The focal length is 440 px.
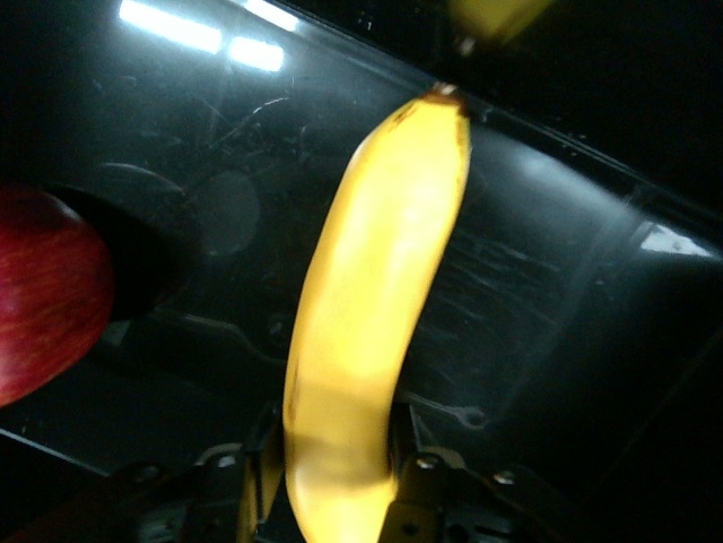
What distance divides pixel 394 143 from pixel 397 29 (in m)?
0.052

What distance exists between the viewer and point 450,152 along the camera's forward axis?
115 mm

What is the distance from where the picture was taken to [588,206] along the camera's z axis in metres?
0.152

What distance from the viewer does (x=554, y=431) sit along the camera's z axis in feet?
0.586

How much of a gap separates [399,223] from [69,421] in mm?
186

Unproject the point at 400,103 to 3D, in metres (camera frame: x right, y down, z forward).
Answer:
(0.012, -0.058, 0.147)

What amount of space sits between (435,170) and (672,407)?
0.140 m

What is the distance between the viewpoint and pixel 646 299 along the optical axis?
0.159 meters

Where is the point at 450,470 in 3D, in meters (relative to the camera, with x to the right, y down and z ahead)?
(0.023, 0.052, 0.117)

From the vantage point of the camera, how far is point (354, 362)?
0.419ft

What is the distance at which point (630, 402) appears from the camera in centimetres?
17.1

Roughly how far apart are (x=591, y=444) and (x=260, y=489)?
0.135 meters

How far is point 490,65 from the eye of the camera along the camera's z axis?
14.1 centimetres

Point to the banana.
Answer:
(373, 339)

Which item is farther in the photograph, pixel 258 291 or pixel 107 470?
pixel 107 470

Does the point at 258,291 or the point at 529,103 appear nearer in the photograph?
the point at 529,103

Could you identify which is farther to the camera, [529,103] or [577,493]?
[577,493]

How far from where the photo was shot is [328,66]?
0.145m
